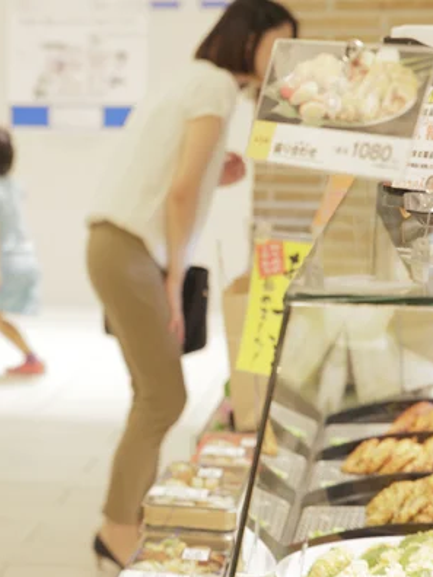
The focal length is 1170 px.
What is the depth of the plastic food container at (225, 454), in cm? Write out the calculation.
Edges: (194, 455), (253, 455)
Real size ≈ 14.1 cm
Size in the image = 253 − 194 = 59 px
Depth = focal length × real size ÷ size in the image = 1170 × 14.1 ÷ 59 = 279.6 cm
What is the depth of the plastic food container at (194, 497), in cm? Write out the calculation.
Edges: (145, 497), (242, 497)
Real size ≈ 19.3 cm
Size in the image = 242 − 145 = 97 px
Depth = focal length × real size ÷ size in the image = 1170 × 19.3 ÷ 97 = 232.8 cm
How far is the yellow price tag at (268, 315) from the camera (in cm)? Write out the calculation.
Edges: (285, 237), (242, 371)
Real size ≈ 32.2 cm
Size in the image = √((285 − 242)² + (371 − 237)²) = 141 px
Depth = focal length × real size ÷ size in the image = 1170 × 32.2 ÷ 141 = 267.2 cm
